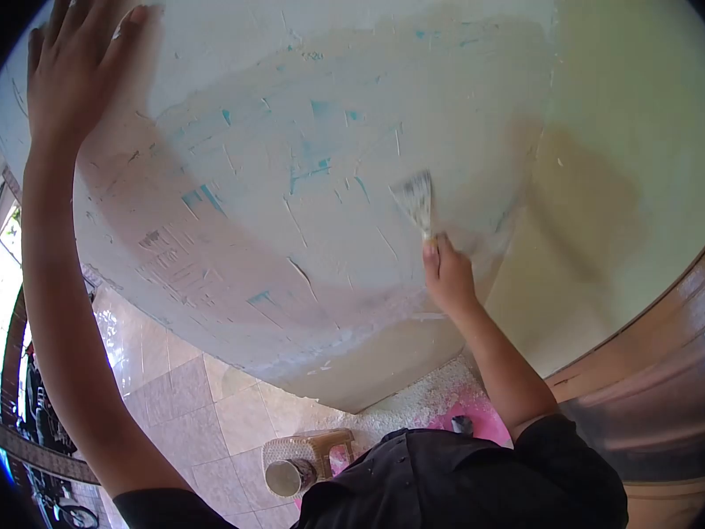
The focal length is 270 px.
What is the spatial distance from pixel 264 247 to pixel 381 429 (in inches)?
53.43

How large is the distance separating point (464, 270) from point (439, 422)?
123.5 centimetres

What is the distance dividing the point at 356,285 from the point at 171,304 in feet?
0.916

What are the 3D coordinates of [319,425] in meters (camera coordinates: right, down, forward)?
(-0.204, 0.940, 1.376)

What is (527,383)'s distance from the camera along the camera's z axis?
302mm

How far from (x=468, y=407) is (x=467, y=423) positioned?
128mm

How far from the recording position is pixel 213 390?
161.1cm

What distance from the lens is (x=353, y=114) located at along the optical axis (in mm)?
229

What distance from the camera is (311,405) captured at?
146.4cm

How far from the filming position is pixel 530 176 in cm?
44.3

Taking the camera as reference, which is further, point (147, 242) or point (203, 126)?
point (147, 242)

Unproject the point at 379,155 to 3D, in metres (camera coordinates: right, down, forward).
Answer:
(0.028, -0.119, 0.279)

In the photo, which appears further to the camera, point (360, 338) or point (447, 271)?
point (360, 338)

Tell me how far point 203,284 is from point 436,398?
139.4 centimetres

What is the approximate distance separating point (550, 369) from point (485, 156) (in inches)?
28.24

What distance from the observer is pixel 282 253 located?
0.321m

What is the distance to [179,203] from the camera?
20.9cm

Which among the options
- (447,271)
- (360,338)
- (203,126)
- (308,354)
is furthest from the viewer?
(360,338)

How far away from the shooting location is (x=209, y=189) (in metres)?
0.217

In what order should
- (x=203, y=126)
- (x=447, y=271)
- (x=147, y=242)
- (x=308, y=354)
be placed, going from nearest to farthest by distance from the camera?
1. (x=203, y=126)
2. (x=147, y=242)
3. (x=447, y=271)
4. (x=308, y=354)

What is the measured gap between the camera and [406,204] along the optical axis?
34.3 centimetres

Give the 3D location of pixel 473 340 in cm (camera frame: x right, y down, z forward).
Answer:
(17.5, 11.2, 35.6)
